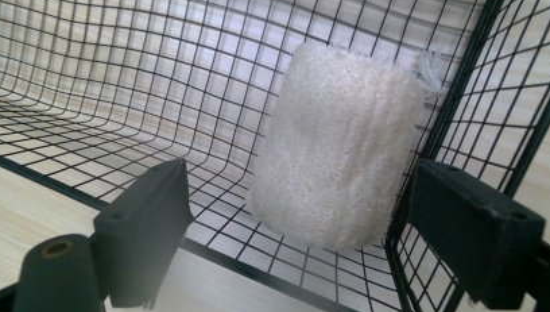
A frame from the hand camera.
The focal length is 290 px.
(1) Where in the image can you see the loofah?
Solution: (301,223)
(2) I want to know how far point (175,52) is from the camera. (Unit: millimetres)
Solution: Roughly 188mm
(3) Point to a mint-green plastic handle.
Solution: No mint-green plastic handle in view, so I can't say.
